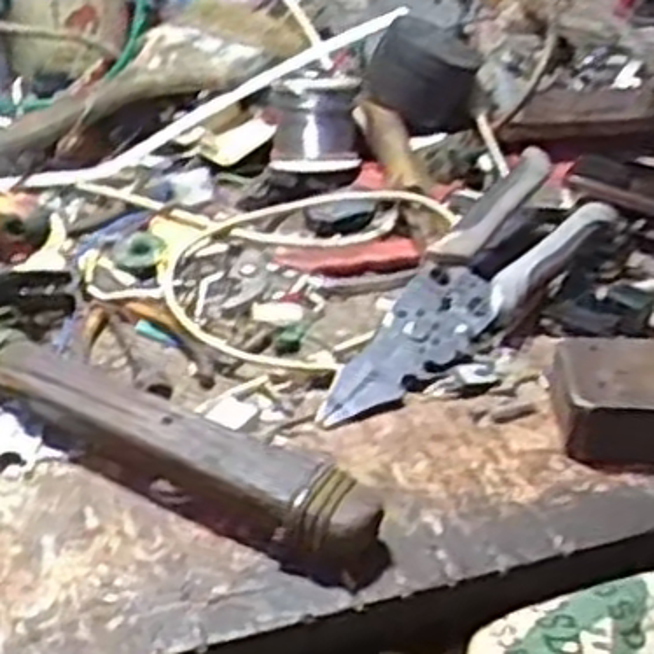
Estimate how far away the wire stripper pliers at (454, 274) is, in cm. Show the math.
Edge pixels: (551, 169), (314, 420)
Real size across the line of sight ≈ 16.9 cm
Apparent size = √((551 − 314)² + (420 − 169)²) = 345 px
Focal length ≈ 1210 px
Distance = focal length × real size ÷ apparent size = 1210 × 16.9 ÷ 345 = 59.3 cm
